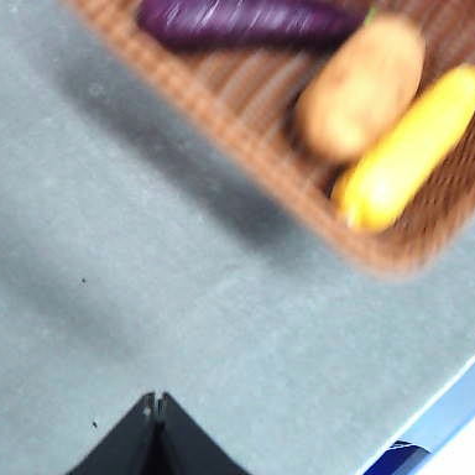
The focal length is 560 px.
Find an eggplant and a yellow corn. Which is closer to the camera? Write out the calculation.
Eggplant: pixel (246, 21), depth: about 40.1 cm
Yellow corn: pixel (411, 147), depth: about 35.6 cm
Comparison: 35.6 < 40.1
Closer: yellow corn
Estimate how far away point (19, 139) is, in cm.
53.9
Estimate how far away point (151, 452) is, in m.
0.110
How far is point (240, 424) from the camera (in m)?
0.429
